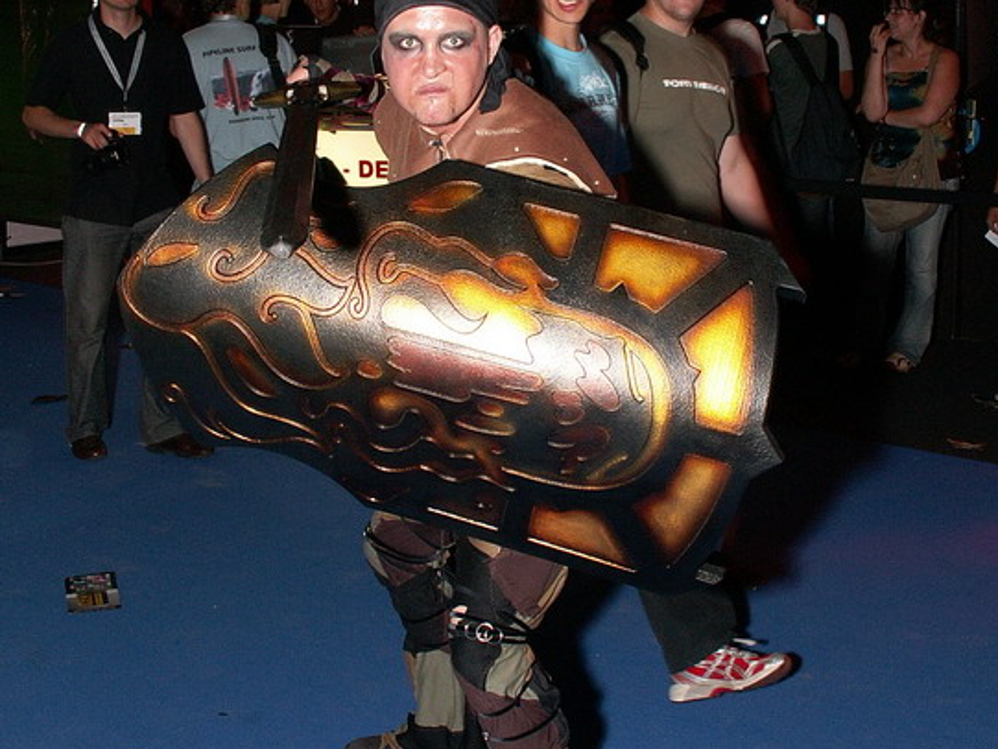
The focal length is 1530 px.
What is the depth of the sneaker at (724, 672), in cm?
356.9
